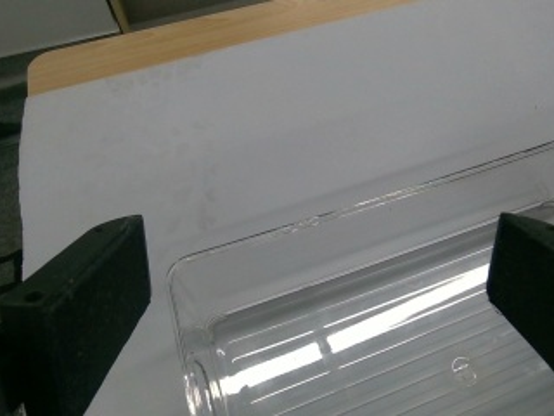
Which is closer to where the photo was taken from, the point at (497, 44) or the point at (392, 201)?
the point at (392, 201)
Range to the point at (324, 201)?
26.6 cm
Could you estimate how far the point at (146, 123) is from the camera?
31.1 cm
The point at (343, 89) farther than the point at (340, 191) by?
5.8 cm
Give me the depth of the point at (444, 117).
30.7 cm
